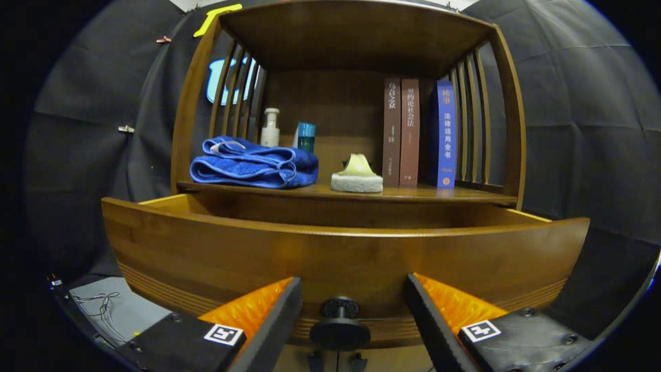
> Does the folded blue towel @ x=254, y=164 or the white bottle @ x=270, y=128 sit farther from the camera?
The white bottle.
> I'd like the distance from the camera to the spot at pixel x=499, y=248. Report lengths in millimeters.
127 millimeters.
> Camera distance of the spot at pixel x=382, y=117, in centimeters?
60.0 centimeters.
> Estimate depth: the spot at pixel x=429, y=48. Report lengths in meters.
0.396 meters.
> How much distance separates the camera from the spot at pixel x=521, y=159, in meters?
0.249 meters.
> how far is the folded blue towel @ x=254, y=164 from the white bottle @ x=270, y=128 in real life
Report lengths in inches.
9.3 inches.
